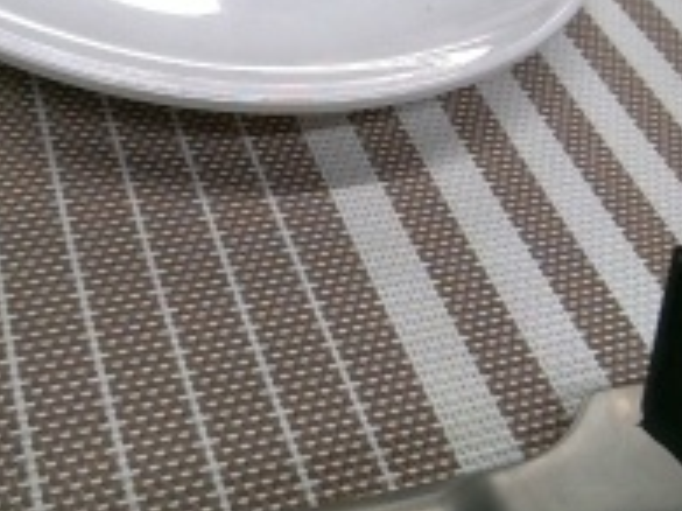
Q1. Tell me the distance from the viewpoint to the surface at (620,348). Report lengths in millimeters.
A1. 147mm

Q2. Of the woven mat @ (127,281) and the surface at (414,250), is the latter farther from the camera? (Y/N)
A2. Y

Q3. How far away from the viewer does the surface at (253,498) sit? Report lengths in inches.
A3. 4.4in

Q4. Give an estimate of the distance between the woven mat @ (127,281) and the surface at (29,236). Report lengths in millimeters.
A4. 19mm

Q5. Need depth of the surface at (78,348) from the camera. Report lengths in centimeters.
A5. 11.5cm

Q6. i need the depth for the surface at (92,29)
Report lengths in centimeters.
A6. 14.4cm

